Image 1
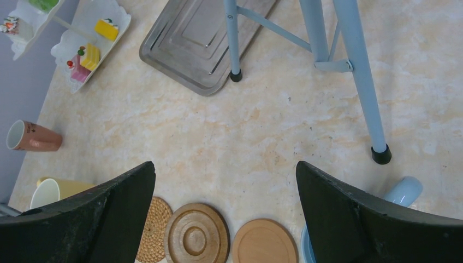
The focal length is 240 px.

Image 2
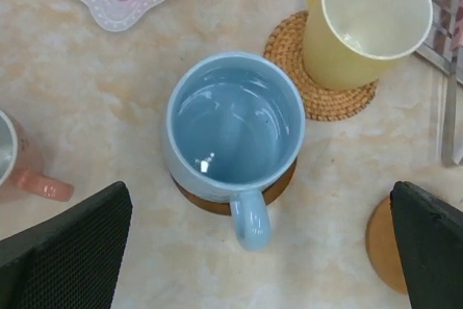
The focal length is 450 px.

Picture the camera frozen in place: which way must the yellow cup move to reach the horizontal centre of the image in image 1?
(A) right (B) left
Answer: (A) right
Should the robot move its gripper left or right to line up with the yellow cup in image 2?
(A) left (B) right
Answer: (B) right
